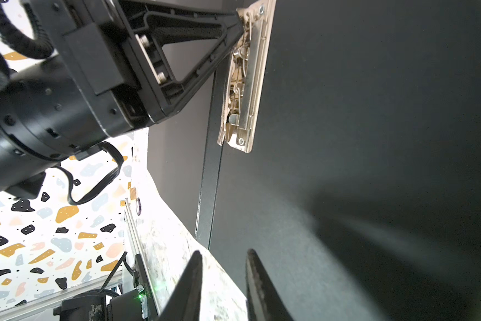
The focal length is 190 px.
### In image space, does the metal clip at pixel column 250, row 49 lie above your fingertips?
yes

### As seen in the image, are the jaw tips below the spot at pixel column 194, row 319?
no

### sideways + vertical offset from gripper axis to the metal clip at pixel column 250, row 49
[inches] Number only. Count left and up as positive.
[-0.9, +3.5]

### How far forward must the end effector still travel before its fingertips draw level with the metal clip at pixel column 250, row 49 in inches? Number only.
3.5

